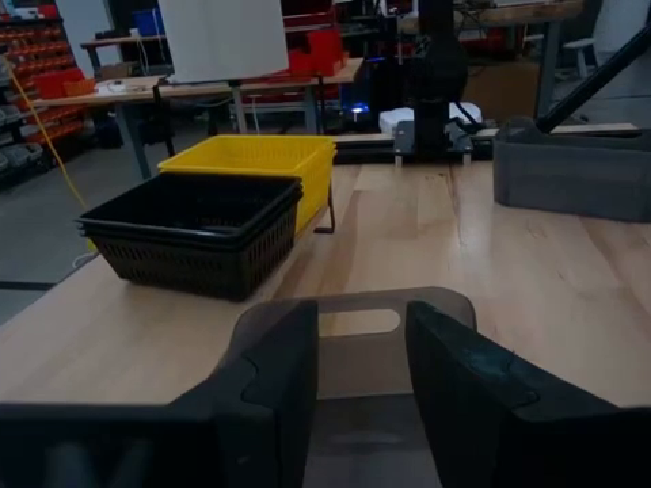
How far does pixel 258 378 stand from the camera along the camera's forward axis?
0.214 ft

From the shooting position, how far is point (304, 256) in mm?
491

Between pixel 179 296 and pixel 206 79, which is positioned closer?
pixel 179 296

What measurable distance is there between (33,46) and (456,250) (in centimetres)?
487.2

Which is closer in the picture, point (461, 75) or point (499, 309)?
point (499, 309)

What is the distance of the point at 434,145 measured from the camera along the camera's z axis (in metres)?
0.710

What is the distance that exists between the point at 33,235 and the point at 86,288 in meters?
2.883

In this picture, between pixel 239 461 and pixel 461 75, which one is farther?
pixel 461 75

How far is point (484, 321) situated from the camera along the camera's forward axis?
0.363 metres

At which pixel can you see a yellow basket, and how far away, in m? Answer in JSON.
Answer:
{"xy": [259, 157], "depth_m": 0.510}

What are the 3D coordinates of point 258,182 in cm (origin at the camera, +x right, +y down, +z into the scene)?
(-6.0, -5.5, 39.3)

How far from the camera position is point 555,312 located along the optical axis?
36.6 centimetres

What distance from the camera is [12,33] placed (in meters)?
3.859

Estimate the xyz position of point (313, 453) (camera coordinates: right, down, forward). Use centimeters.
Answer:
(-0.7, 13.2, 27.5)

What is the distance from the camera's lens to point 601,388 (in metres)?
0.292

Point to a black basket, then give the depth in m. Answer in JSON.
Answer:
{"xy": [198, 232], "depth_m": 0.310}

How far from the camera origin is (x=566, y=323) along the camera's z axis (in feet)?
1.157

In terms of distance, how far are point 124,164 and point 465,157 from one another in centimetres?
385.7

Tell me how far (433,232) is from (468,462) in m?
0.452
